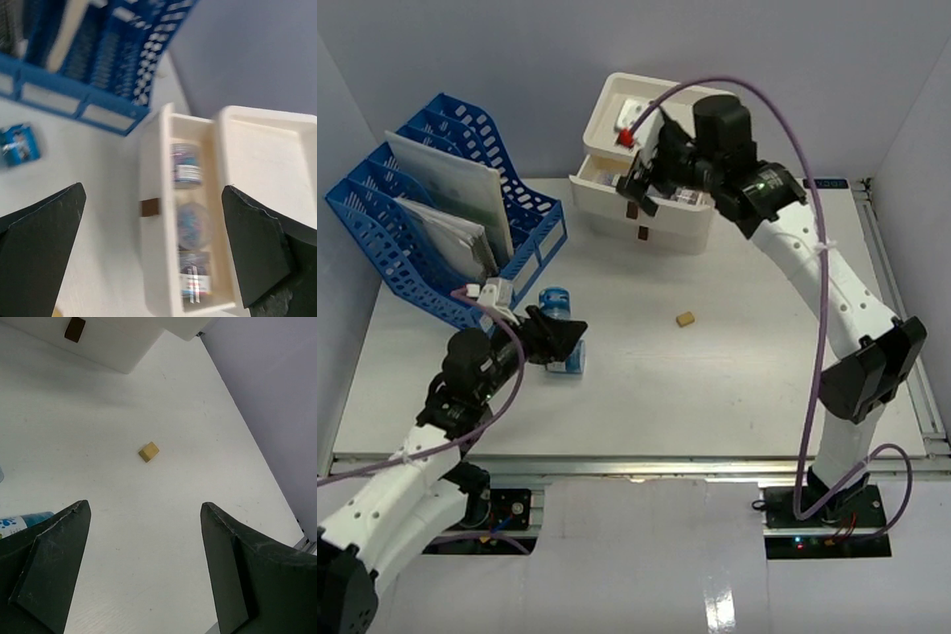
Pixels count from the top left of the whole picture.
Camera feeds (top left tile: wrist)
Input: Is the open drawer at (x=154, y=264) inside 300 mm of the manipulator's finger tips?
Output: Yes
